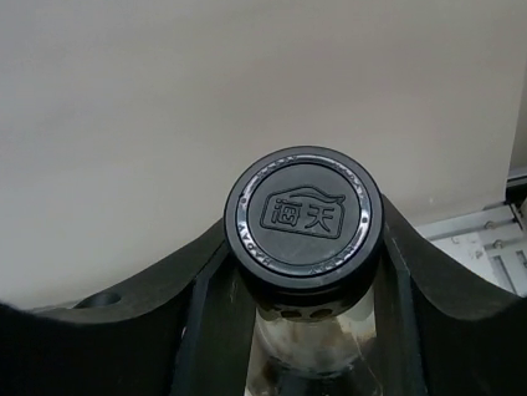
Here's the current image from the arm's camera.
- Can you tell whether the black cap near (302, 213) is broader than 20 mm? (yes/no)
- Yes.
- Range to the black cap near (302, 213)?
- The depth is 111 mm.
